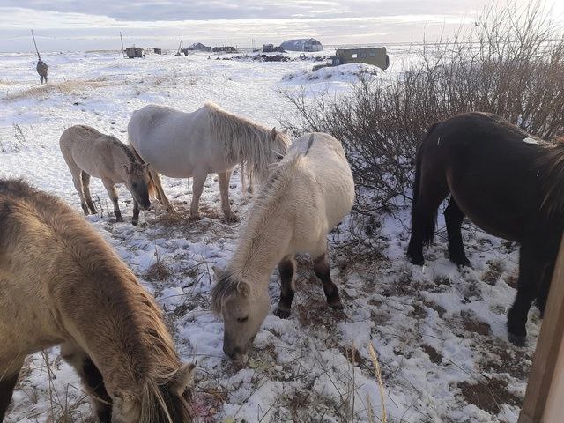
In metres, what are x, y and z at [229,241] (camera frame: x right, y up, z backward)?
(-0.72, -0.42, -5.06)

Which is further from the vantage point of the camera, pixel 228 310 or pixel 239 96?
pixel 239 96

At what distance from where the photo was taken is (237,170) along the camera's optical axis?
332 inches

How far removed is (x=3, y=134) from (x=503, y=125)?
13418 millimetres

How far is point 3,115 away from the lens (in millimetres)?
13883

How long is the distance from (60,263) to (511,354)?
11.1 feet

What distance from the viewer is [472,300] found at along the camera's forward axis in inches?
147

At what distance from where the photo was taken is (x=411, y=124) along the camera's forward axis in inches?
211

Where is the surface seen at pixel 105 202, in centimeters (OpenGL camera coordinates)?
(-342, 18, -717)

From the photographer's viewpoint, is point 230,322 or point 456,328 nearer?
point 230,322

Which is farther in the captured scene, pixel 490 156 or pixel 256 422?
pixel 490 156

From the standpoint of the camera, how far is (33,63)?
38.9 meters

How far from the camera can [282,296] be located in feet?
11.7

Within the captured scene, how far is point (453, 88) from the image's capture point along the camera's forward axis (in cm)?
519

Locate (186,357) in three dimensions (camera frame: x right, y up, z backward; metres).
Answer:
(-0.80, -1.21, -3.08)

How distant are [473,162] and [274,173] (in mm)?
1806

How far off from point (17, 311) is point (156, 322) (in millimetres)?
820

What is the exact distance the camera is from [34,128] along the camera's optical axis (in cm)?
1208

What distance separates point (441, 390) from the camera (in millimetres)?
2762

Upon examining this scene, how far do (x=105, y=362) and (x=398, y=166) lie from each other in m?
4.90

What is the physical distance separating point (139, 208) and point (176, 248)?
161cm

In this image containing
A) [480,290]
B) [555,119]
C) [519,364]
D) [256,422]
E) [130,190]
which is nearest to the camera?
[256,422]

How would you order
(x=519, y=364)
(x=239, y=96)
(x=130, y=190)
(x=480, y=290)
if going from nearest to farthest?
1. (x=519, y=364)
2. (x=480, y=290)
3. (x=130, y=190)
4. (x=239, y=96)
